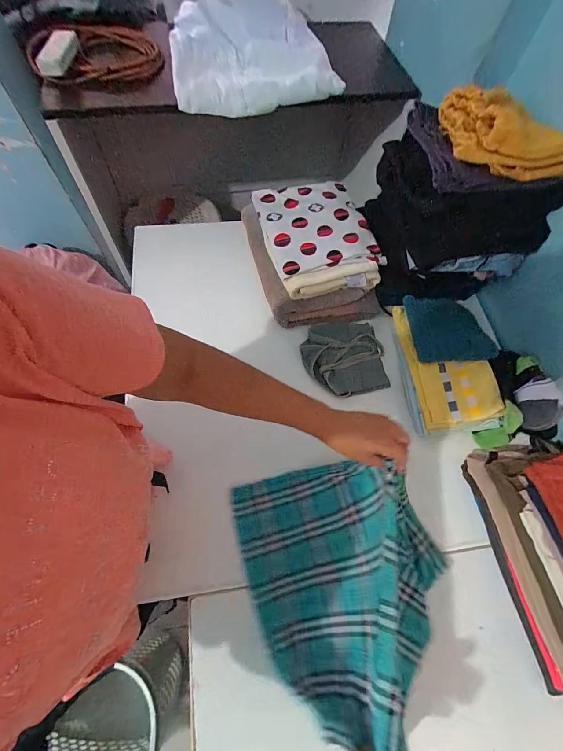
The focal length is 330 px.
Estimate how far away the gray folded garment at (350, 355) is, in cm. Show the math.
Edges: (300, 354), (383, 354)
Real span ≈ 17.2 cm
Span in pixels = 383 - 300 = 83 px
Depth = focal length · real span / span in pixels = 330 · 17.2 / 83 = 68.4 cm
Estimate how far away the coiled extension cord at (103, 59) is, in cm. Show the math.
Edges: (26, 55), (164, 56)
Real span ≈ 26.1 cm
Span in pixels = √((164 - 26)² + (56 - 55)²) = 138 px
Depth = focal length · real span / span in pixels = 330 · 26.1 / 138 = 62.4 cm
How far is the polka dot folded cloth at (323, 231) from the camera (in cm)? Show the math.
Edges: (264, 242), (367, 224)
Real span ≈ 21.7 cm
Span in pixels = √((367 - 264)² + (242 - 224)²) = 105 px
Depth = focal length · real span / span in pixels = 330 · 21.7 / 105 = 68.2 cm
